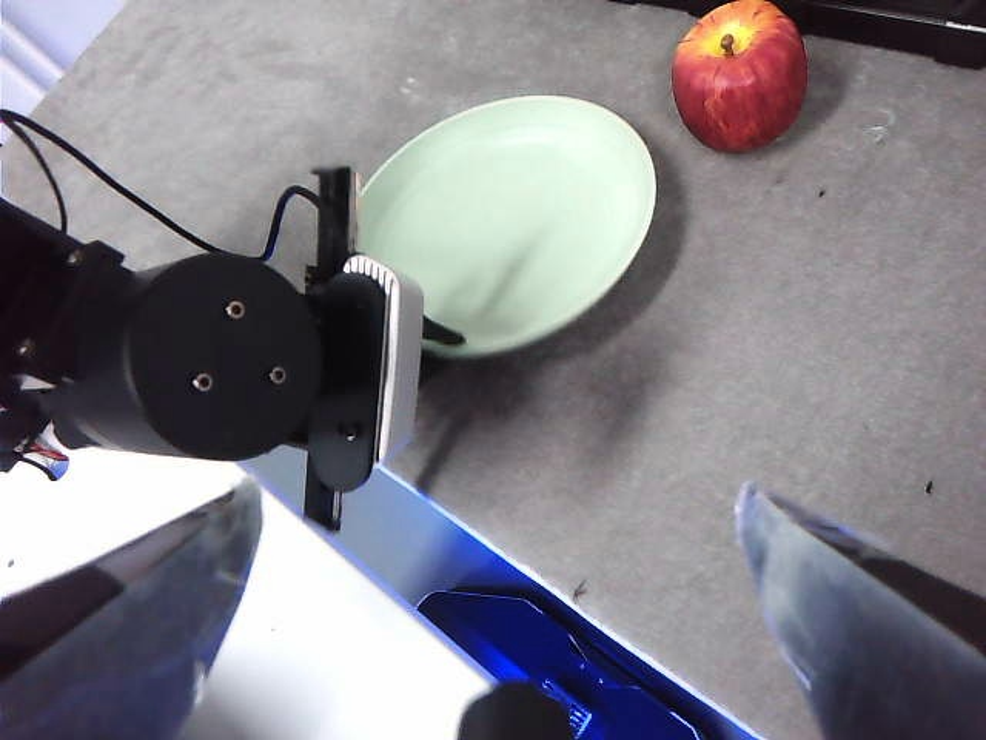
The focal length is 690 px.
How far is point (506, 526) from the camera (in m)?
0.366
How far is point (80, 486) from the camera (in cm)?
48.3
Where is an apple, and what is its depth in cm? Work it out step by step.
Pixel: (740, 74)
Endpoints: (670, 77), (808, 77)
Span in the image = 808 - 670 = 138 px
True span ≈ 7.0 cm
Depth = focal length * true span / span in the image = 690 * 7.0 / 138 = 35.0 cm
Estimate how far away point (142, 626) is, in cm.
9.3
